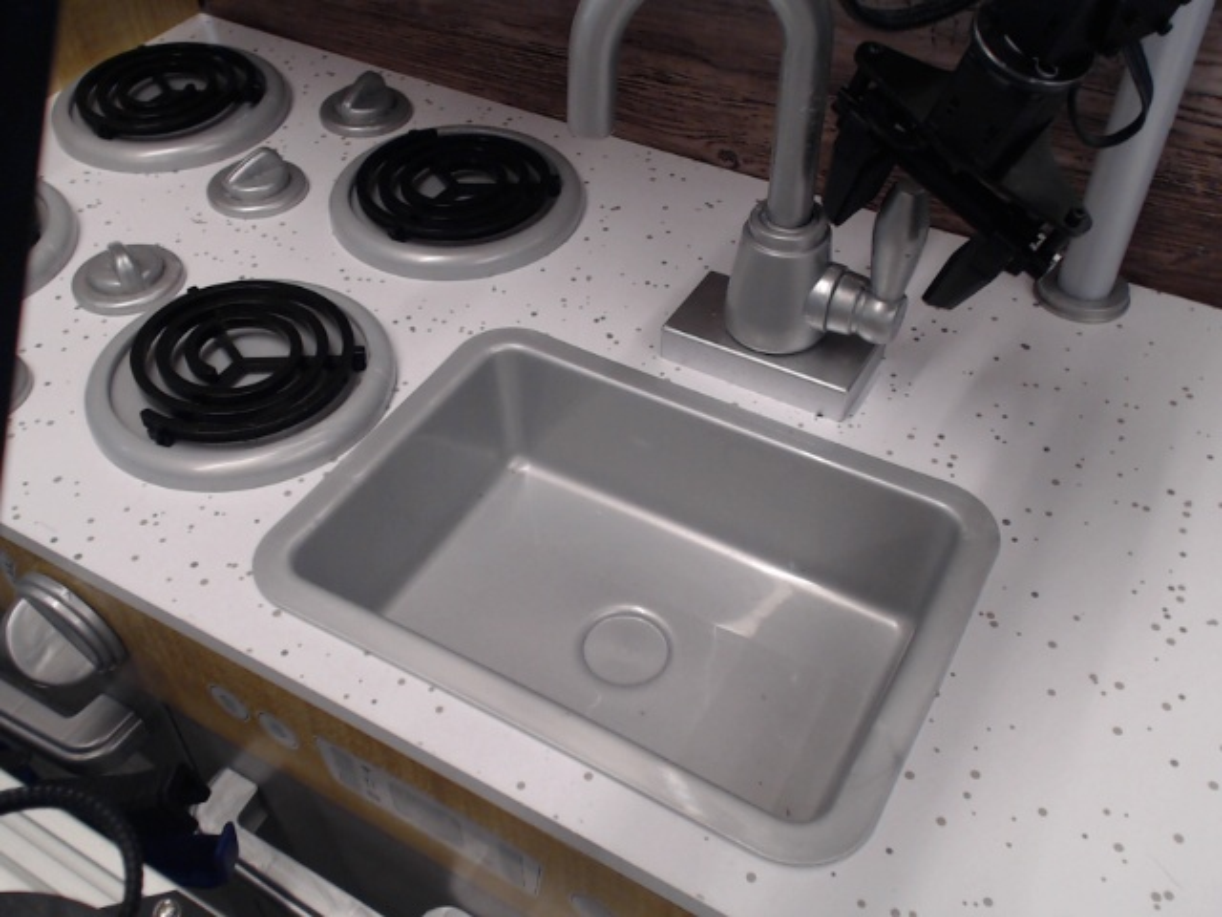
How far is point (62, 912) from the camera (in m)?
0.262
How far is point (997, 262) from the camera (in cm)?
41.2
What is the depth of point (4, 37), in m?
0.125
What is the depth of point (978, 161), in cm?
39.6
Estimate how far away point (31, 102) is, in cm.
13.1
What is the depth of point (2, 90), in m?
0.128
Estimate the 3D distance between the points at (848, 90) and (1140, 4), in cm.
11.5
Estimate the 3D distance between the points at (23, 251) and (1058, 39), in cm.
30.9
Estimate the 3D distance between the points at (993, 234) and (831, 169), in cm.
7.0
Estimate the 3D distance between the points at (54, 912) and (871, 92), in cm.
36.0
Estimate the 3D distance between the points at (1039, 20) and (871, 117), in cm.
8.0
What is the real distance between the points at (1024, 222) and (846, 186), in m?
0.070
